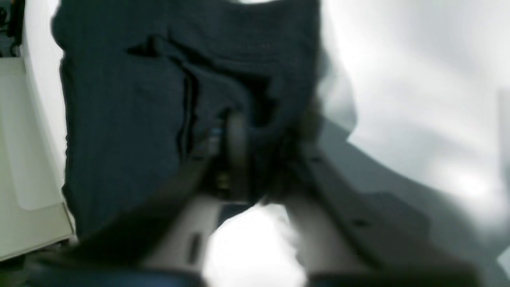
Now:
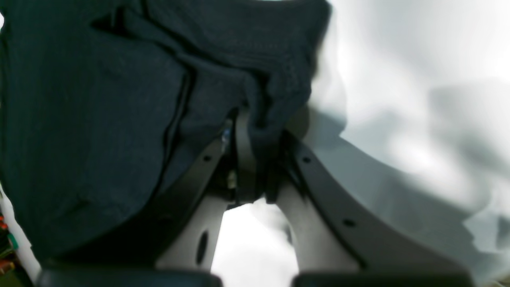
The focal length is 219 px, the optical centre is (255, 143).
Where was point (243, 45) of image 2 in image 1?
moved
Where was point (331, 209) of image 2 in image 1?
on the gripper
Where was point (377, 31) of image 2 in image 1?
out of view
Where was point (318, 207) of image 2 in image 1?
on the gripper
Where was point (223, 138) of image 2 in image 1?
on the gripper
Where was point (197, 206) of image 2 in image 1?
on the gripper
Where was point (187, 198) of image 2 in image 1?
on the gripper
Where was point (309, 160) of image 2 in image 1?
on the gripper
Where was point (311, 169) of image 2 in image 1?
on the gripper
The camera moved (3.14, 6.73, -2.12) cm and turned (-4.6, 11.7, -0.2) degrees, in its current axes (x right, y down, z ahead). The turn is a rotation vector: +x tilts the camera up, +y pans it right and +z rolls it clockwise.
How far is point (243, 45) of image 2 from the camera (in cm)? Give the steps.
In image 1: it moved, so can't triangulate
Depth by eye: about 11.9 cm
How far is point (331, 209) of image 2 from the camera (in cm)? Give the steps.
In image 1: it moves with the camera, so can't triangulate
Depth by eye: about 6.1 cm
